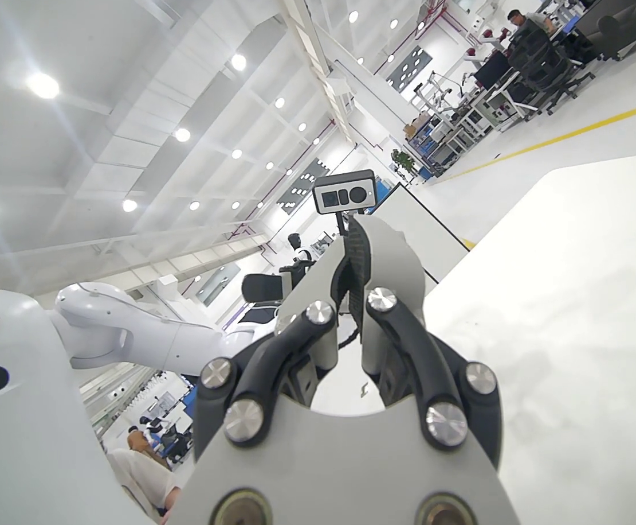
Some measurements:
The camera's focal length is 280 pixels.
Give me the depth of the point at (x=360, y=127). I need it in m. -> 6.196 m.
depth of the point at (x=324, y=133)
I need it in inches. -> 251.3 in.
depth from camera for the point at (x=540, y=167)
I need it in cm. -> 228.6 cm.
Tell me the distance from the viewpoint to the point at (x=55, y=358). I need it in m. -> 0.378 m.
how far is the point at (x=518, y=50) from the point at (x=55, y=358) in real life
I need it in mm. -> 4988 mm.
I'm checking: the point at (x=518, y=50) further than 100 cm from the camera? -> Yes.
